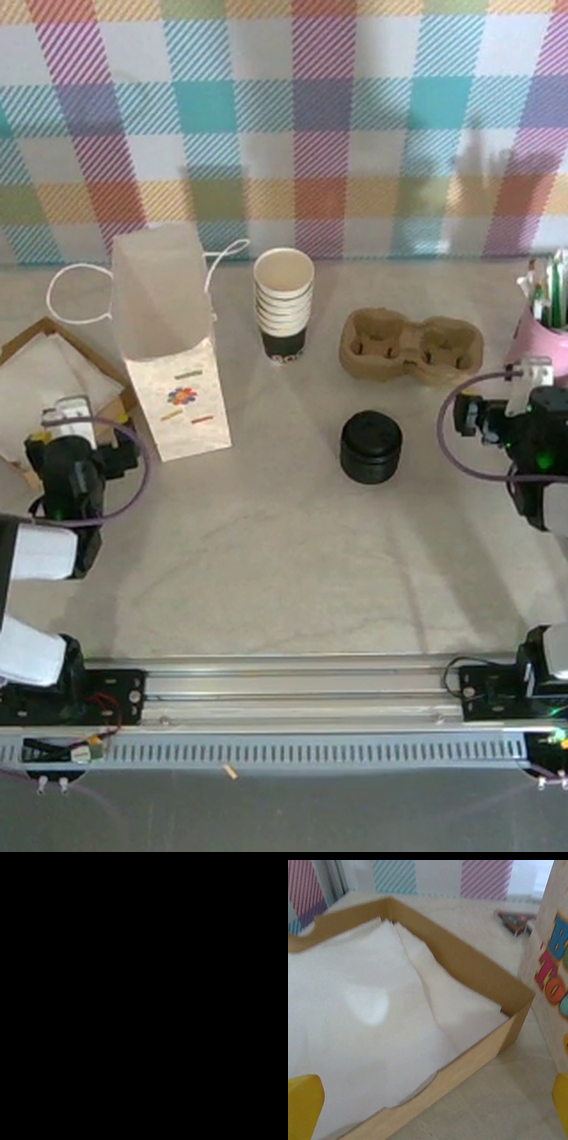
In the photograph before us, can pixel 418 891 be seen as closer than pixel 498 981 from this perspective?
No

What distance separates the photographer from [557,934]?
16.7cm

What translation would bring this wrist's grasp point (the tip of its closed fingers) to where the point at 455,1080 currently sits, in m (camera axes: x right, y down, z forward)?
(0.015, 0.018, 0.059)

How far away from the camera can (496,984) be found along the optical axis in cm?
18.7

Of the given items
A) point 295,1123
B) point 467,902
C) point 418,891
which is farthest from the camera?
point 418,891

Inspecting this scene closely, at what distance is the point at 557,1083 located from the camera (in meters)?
0.088

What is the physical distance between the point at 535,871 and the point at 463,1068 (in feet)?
1.296

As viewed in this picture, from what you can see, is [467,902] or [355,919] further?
[467,902]

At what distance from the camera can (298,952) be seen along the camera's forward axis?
0.813 ft

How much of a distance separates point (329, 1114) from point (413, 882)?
0.435 meters

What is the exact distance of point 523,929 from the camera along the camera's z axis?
31.5 cm

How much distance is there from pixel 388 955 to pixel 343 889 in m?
0.343

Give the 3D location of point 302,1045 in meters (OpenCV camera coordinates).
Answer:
(-0.089, 0.033, 0.164)

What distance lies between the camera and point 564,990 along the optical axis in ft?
0.515

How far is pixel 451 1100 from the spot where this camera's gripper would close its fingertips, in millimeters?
80

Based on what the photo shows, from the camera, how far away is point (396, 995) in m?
0.185

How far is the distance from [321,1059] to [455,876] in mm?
399

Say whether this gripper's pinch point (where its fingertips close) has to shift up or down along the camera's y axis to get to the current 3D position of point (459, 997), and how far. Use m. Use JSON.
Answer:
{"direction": "up", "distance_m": 0.038}

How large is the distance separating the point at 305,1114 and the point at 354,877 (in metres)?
0.493

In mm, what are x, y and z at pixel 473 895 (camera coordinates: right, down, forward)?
(89, -201, 439)

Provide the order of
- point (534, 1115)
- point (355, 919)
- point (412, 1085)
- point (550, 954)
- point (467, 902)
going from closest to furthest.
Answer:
point (412, 1085) < point (534, 1115) < point (550, 954) < point (355, 919) < point (467, 902)

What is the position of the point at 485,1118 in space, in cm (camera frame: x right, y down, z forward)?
(3.9, 8.1, 15.3)

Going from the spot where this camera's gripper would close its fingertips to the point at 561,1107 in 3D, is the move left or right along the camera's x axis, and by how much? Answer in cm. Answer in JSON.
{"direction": "right", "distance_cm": 4.8}

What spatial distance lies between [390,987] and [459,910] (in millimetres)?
248

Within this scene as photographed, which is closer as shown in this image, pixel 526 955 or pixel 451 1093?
pixel 451 1093

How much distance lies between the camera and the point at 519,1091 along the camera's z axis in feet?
0.541

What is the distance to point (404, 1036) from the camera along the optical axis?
6.51 inches
